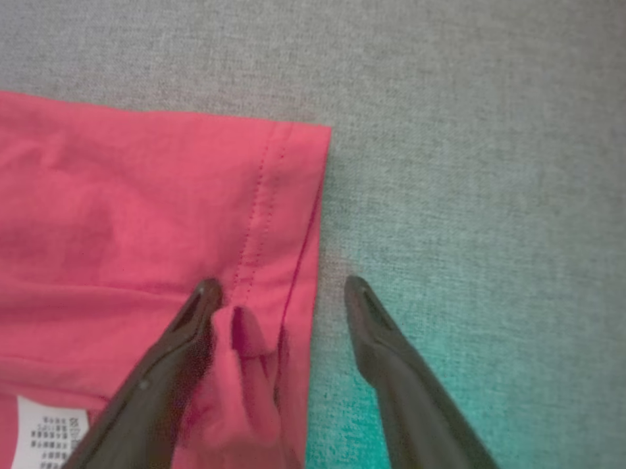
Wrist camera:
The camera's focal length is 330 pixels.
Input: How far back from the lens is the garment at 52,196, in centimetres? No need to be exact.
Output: 9cm.
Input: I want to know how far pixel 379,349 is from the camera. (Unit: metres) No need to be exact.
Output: 0.08m.
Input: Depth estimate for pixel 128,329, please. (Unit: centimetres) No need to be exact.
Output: 9cm.
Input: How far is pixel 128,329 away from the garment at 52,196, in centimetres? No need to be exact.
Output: 5cm.
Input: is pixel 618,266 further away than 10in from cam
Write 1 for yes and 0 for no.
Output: 0
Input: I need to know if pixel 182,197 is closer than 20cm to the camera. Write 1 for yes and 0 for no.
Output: 1
